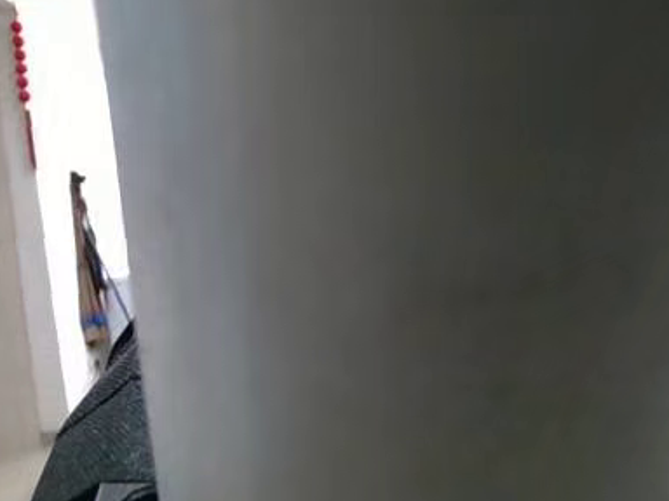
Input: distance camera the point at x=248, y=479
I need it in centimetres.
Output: 5.8 cm
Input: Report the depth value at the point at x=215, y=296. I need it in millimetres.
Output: 53 mm
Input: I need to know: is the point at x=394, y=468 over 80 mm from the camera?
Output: no
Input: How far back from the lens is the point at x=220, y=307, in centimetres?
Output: 5.3 cm
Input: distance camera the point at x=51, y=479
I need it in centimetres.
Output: 7.1 cm
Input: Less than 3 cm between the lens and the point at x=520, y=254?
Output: no
